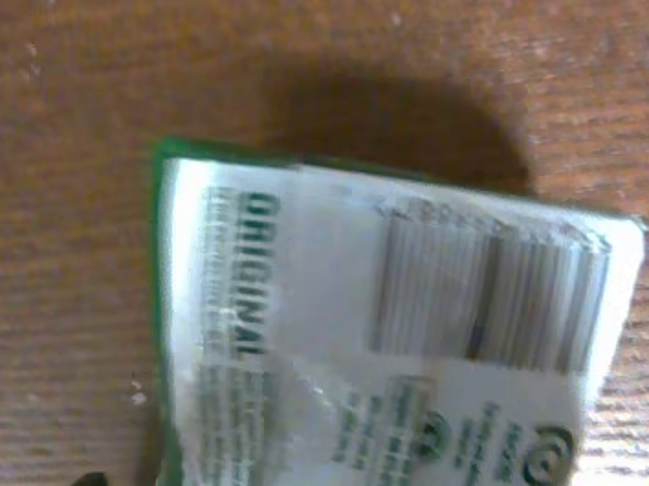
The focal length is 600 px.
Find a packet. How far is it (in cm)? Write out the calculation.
Pixel: (393, 309)
Edges: (164, 380), (584, 423)
Size in the image = sqrt((584 - 164)^2 + (423 - 380)^2) = 422 px
Real size ≈ 4.7 cm
Depth = focal length * real size / size in the image = 600 * 4.7 / 422 = 6.7 cm
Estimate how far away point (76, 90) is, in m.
0.092
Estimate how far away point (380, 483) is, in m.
0.065
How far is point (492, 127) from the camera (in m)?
0.089
